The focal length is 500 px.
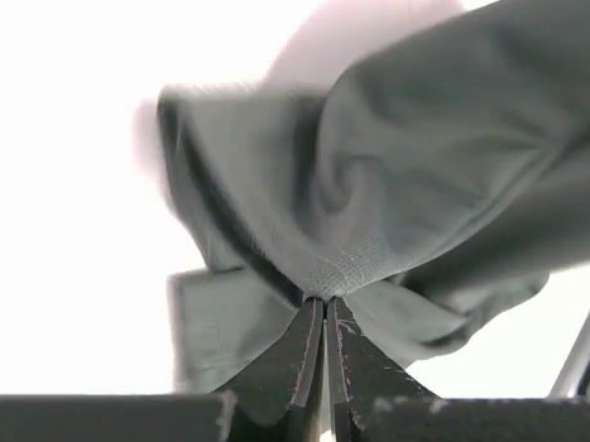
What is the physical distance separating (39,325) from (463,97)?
0.219 metres

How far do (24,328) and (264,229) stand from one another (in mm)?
111

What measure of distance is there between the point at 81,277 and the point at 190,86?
0.334ft

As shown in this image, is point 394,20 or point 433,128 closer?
point 433,128

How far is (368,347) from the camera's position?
10.0 cm

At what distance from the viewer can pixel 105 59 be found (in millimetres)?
224

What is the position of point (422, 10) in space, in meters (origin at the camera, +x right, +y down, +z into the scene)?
(0.084, -0.138, 0.327)

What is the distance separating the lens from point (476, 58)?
0.241m

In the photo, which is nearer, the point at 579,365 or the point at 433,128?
the point at 433,128

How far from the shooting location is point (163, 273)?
0.797ft

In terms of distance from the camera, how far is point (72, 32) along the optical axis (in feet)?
0.711

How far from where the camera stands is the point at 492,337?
0.399 meters

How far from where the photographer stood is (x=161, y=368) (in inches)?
9.63

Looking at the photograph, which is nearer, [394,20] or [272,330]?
[272,330]

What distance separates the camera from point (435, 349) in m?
0.334

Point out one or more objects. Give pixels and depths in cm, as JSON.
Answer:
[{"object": "soft dark grey cloth t-shirt", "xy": [466, 168], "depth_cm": 24.0}]

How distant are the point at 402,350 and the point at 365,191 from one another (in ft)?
0.457

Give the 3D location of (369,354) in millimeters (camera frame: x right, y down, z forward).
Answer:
(15, 26, 96)
